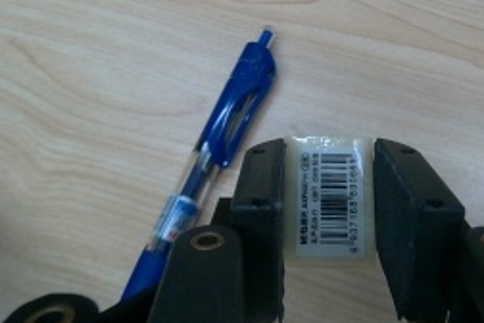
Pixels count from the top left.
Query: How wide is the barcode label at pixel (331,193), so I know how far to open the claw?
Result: 1.6 centimeters.
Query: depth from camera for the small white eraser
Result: 10.3 centimeters.
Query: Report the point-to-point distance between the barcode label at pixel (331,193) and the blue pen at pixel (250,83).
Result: 6.7 centimeters.
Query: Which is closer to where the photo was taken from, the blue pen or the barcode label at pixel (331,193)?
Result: The barcode label.
